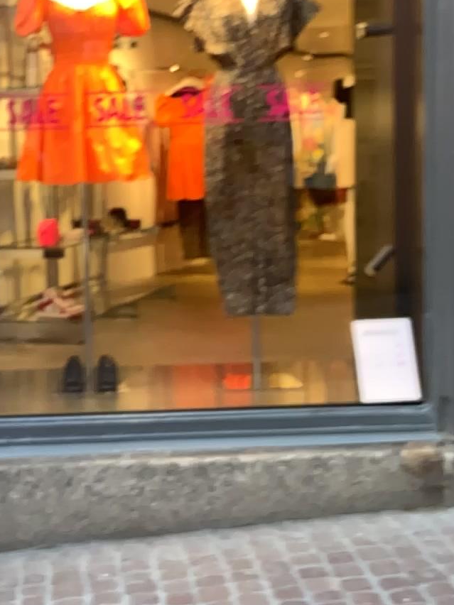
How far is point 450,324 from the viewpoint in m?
4.28

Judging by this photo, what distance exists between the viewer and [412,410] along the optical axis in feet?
14.2

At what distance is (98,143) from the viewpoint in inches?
170

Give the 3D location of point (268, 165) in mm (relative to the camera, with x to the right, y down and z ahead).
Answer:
(166, -543, 4516)

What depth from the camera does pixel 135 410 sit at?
13.9 feet

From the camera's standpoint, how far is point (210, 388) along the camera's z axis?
4520 mm

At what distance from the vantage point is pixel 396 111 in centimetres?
444

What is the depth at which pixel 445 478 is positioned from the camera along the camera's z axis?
424cm

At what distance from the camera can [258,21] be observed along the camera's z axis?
4.45 metres

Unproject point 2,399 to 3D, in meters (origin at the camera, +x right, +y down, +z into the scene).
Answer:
(-0.84, 0.37, 4.29)

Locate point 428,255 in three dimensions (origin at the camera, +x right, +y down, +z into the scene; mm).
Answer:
(740, -177, 4298)

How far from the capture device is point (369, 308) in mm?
4594
